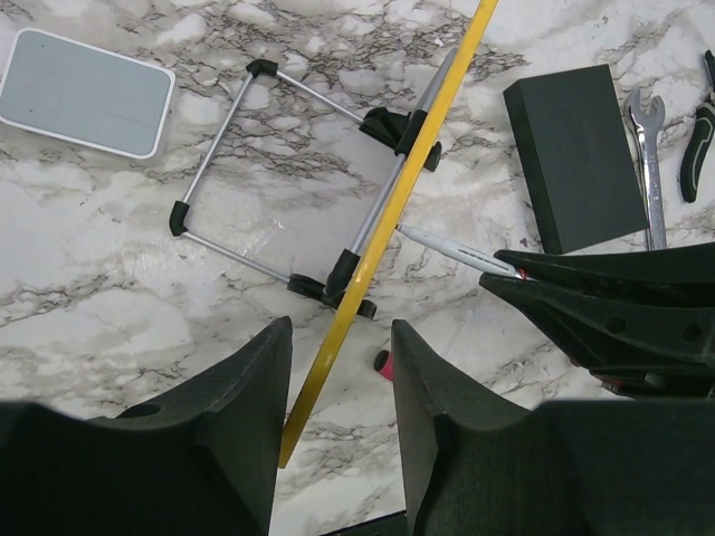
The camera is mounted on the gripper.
Query: Determine if the end effector, advanced 4.3 cm along its pointing direction, would still be short of the marker.
Result: yes
Query: State the distance between the gripper fingertips and the black block @ (564, 114). No need to be exact. Reply in plain English.
Result: The distance separating the black block @ (564, 114) from the fingertips is 34 cm.
Query: Relative to the hand, does the marker fall on the left or right? Reply in plain English.
Result: To grasp the marker, the jaws have to slide right.
